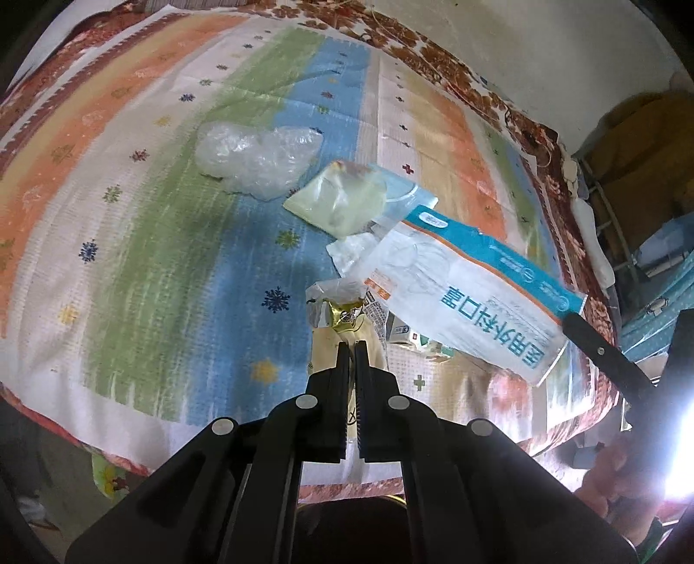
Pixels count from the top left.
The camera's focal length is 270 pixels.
Operator: At which pixel can you see a pale green packet, and how far away, in meters?
Robot: x=338, y=200, 0.238 meters
Operator: Which is the more faraway one, the spot at pixel x=467, y=392 or the spot at pixel x=325, y=97?
Robot: That would be the spot at pixel x=325, y=97.
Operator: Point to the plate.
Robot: I don't see any plate in this image.
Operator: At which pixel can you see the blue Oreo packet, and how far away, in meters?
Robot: I can't answer that: there isn't a blue Oreo packet in the photo.
Operator: I'd like the distance from the camera to the spot at pixel x=457, y=80.
Robot: It's about 0.654 meters away.
